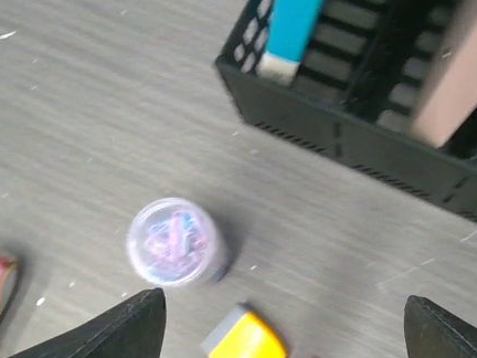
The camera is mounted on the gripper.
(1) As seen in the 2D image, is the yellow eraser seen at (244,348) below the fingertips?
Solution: Yes
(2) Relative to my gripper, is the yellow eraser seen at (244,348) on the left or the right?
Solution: Left
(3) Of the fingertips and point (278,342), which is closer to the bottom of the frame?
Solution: Point (278,342)
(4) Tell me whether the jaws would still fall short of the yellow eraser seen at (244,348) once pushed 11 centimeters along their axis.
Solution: No
